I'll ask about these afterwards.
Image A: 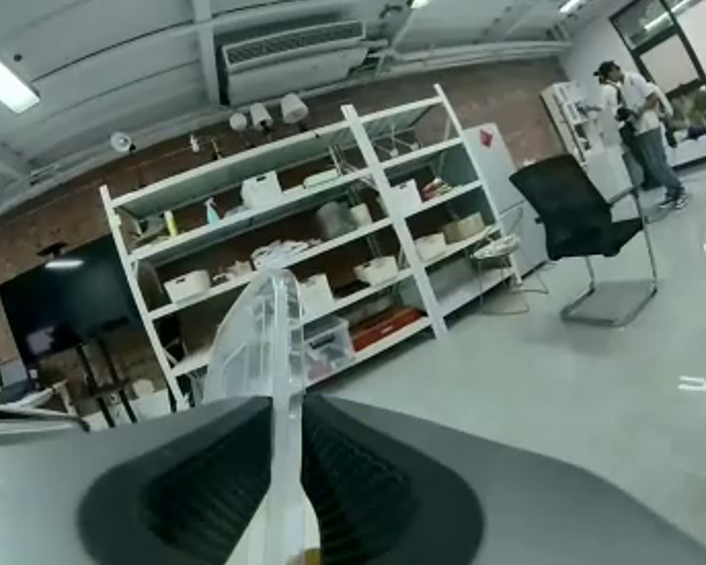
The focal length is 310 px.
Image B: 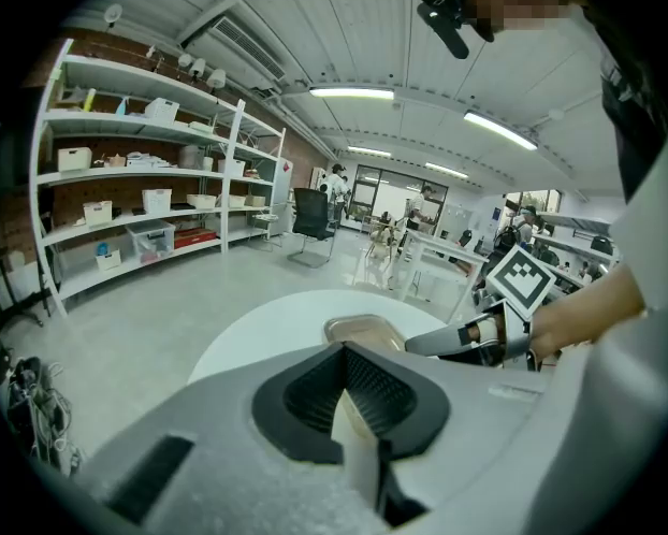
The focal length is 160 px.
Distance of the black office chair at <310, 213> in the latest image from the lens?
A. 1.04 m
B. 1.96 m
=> B
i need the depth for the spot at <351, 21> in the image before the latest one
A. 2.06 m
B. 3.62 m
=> A
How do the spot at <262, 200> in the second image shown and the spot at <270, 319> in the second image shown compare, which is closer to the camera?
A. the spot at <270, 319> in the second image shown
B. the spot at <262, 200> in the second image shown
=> A
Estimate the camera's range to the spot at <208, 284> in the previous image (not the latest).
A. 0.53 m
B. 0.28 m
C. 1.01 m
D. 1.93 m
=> D
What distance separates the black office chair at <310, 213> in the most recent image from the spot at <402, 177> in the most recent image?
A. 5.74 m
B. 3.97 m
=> B
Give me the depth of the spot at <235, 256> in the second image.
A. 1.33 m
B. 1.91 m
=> B
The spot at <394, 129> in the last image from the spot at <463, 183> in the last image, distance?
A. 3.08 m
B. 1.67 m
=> A
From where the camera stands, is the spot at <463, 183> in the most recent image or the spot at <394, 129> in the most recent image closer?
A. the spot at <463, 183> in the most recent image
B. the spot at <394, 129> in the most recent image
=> B
